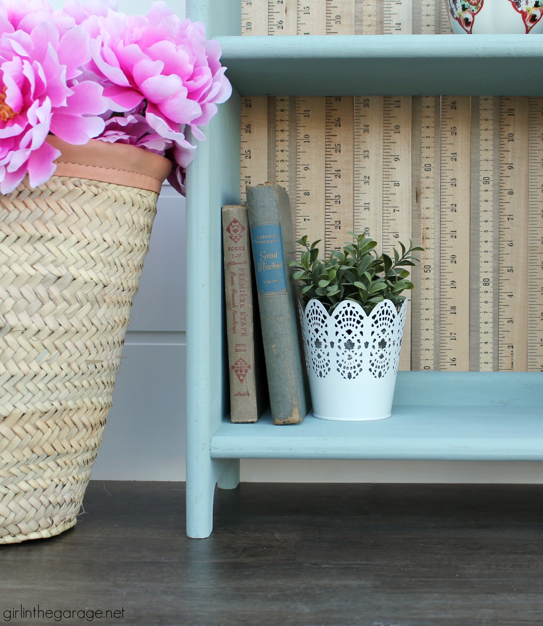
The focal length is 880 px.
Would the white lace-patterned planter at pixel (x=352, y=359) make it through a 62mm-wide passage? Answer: no
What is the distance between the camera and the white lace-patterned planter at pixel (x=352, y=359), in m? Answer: 0.780
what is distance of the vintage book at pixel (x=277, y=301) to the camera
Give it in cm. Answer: 76.9
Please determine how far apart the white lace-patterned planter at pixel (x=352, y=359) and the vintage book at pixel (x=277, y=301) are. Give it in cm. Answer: 8.5
